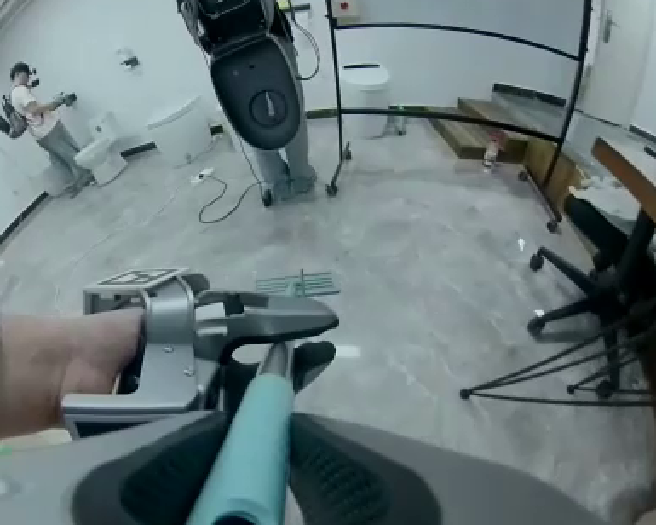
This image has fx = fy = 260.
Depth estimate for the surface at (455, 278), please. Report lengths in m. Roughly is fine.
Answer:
1.08 metres.
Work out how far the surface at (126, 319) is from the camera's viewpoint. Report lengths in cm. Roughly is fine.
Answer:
Around 12 centimetres.
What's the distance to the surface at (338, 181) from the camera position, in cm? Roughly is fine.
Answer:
Around 165 centimetres.
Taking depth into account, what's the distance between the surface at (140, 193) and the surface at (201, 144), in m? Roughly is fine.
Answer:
~0.78 metres
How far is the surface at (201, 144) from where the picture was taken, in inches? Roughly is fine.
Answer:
I'd say 87 inches.
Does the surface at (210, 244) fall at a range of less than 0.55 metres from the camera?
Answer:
no
